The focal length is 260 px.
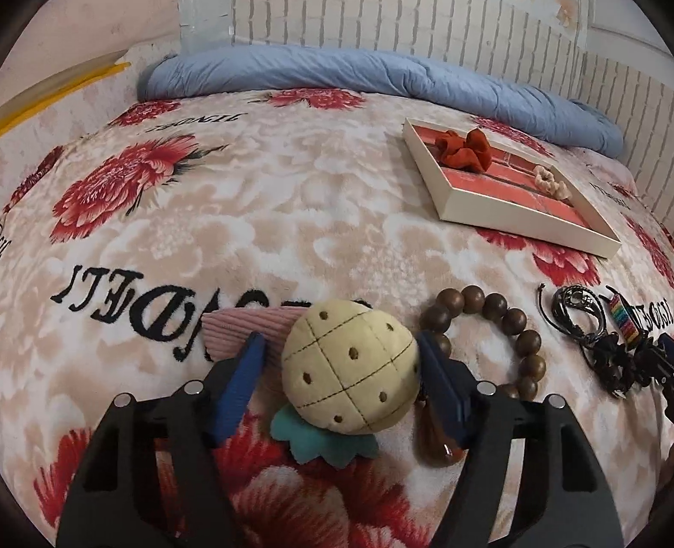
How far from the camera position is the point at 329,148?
0.314 m

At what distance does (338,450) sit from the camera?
9.8 centimetres

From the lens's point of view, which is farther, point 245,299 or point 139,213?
point 139,213

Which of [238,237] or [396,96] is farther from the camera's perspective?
[396,96]

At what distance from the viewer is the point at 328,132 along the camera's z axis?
1.168ft

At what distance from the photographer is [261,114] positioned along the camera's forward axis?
0.441m

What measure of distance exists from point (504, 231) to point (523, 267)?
4.5cm

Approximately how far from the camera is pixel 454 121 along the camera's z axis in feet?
1.761

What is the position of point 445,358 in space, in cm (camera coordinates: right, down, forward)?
(4.2, 3.3, 9.3)

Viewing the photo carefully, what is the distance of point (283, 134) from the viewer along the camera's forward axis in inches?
13.96

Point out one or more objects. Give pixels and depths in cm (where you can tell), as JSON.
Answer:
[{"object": "round cream plush pineapple charm", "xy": [350, 367], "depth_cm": 9.3}, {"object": "dark wooden bead bracelet", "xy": [489, 334]}, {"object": "floral fleece blanket", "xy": [253, 219], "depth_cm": 21.3}, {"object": "amber teardrop pendant", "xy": [435, 442], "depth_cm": 10.3}, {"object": "pink ribbed fabric band", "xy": [249, 330]}]

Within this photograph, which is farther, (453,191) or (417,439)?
(453,191)

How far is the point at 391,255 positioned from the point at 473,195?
0.097 m

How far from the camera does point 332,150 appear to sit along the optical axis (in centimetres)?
31.0

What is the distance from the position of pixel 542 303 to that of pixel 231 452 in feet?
0.801

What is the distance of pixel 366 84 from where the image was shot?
64.7 cm

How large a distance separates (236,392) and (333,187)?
215mm

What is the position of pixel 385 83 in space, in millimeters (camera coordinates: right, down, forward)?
(145, -575, 642)
